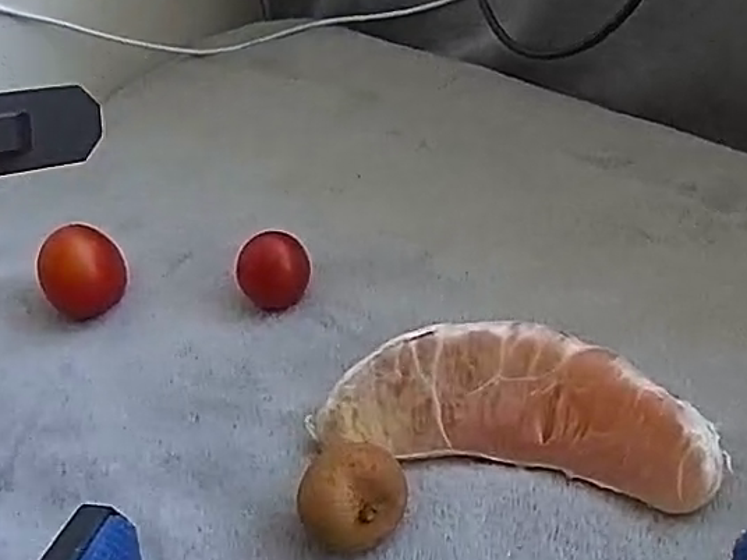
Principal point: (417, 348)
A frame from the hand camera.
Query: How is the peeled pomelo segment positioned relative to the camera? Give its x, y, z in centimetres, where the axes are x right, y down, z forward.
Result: (2.9, 3.1, 22.3)
